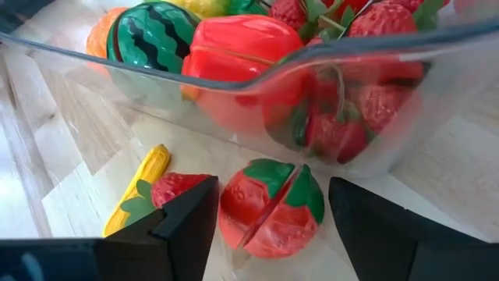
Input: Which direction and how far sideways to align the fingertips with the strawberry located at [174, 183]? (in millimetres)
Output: Roughly 50 millimetres to the left for the strawberry located at [174, 183].
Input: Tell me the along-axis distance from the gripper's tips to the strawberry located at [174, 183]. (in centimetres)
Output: About 1.8 centimetres.
